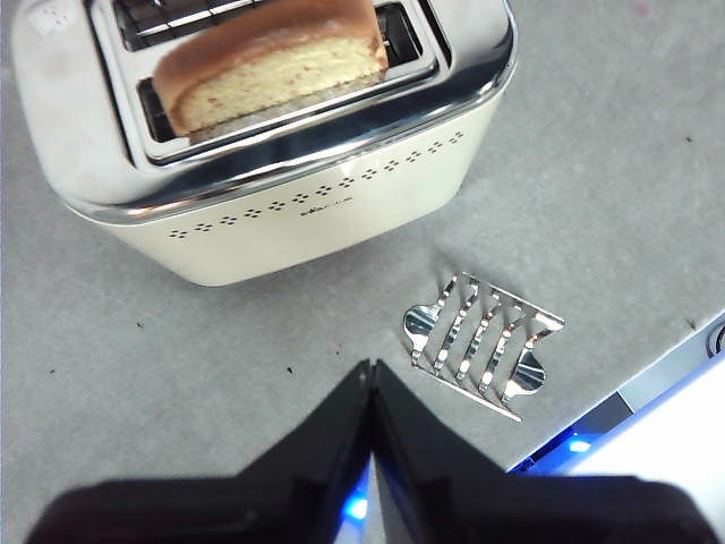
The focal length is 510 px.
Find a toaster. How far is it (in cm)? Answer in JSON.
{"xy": [263, 193], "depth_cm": 25.4}
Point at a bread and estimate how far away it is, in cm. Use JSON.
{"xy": [286, 50], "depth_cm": 21.6}
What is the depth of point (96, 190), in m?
0.236
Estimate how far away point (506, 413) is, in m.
0.394
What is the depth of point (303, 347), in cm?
40.3
